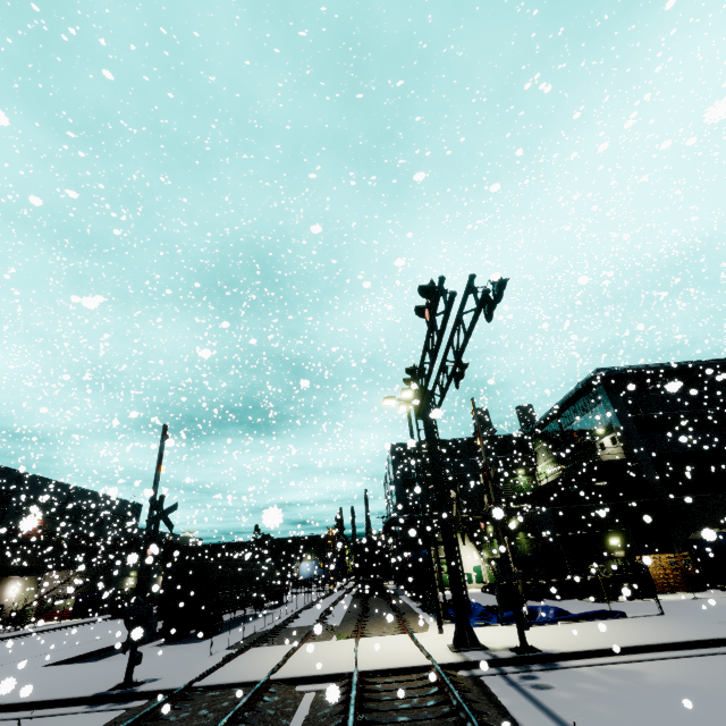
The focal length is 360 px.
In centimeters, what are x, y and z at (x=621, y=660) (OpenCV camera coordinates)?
(675, 779, 949)

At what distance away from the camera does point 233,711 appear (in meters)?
7.31

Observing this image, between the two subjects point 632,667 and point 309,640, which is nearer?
point 632,667

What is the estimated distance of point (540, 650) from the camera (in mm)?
10000

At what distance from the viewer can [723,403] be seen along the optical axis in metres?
27.5

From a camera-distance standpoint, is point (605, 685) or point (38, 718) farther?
point (38, 718)

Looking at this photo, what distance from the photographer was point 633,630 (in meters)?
11.8

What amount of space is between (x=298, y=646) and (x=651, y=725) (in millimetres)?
11408

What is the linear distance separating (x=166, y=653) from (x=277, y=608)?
21952 millimetres

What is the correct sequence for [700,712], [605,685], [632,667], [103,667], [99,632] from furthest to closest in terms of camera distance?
[99,632]
[103,667]
[632,667]
[605,685]
[700,712]

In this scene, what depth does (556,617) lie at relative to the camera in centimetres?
1402

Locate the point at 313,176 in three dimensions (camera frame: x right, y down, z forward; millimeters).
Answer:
(-609, -2303, 4480)

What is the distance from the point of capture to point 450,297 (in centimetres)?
845

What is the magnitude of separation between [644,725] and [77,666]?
18166 millimetres

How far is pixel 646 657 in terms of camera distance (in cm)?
953

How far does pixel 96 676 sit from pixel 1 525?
40.4 metres

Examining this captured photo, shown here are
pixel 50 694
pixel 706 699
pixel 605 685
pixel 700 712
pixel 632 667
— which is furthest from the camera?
pixel 50 694

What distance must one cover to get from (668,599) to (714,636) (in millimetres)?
11298

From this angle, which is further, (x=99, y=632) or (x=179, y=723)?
(x=99, y=632)

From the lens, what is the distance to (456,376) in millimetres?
12953

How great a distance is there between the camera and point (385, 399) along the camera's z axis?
18312mm

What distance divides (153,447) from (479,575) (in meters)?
38.5

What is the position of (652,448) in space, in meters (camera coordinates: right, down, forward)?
(20.88, 6.17, 26.16)
